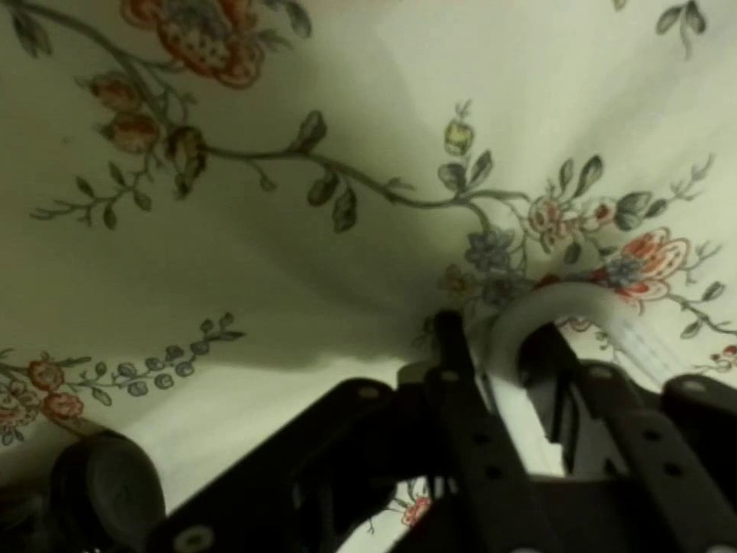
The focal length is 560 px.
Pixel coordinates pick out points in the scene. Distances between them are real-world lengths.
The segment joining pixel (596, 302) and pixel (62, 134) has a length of 5.1 in.
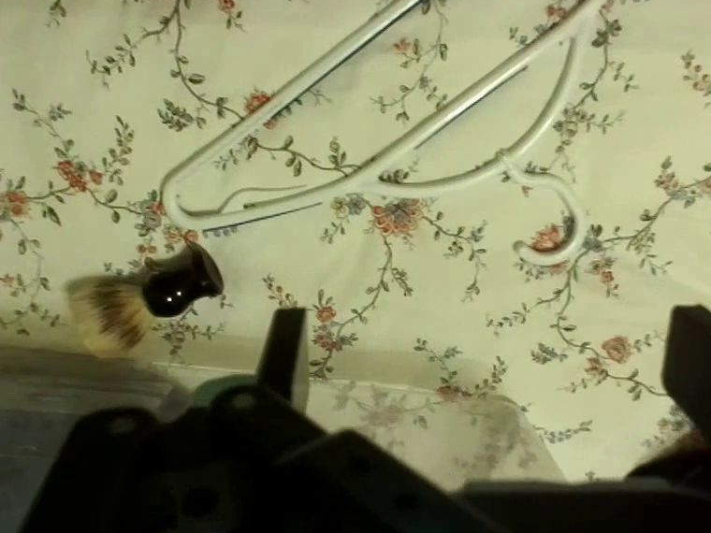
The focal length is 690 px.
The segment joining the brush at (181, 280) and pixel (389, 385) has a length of 7.4 in.
